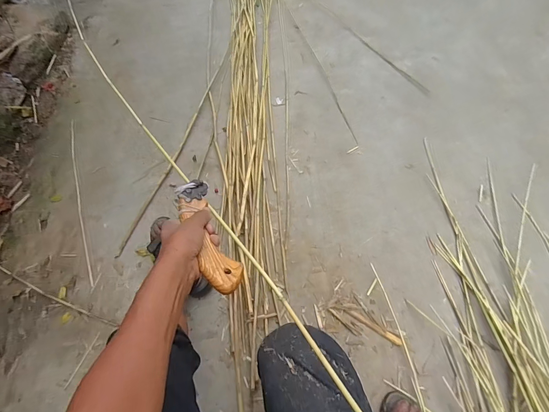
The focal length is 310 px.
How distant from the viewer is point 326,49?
1444mm

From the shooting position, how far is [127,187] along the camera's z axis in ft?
3.593

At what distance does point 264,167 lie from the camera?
111.1 centimetres

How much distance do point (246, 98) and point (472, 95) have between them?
36.56 inches

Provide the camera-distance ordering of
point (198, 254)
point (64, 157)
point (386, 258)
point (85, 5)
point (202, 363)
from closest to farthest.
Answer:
point (198, 254)
point (202, 363)
point (386, 258)
point (64, 157)
point (85, 5)

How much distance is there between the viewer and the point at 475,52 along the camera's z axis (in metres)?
1.458

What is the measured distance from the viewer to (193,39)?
1523 millimetres

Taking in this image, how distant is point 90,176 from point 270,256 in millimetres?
740

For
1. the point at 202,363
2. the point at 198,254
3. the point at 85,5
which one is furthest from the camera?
the point at 85,5

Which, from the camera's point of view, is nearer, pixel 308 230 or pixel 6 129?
pixel 308 230

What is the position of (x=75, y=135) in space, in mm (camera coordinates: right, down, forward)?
(-798, -283, 1241)

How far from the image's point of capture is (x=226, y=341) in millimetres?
829

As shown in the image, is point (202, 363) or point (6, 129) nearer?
point (202, 363)

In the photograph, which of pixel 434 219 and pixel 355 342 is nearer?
pixel 355 342

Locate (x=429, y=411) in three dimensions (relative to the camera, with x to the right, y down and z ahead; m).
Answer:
(0.353, 0.470, 0.706)

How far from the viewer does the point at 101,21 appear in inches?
67.71

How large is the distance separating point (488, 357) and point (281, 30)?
156.4cm

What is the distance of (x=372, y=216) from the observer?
1015 mm

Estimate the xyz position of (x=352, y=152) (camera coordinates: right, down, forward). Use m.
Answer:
(0.290, -0.200, 1.153)

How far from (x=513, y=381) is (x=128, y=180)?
1.258 m

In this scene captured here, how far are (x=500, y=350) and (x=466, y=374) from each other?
105mm

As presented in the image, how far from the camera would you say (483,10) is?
1.683 meters

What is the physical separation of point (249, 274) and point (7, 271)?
770 mm
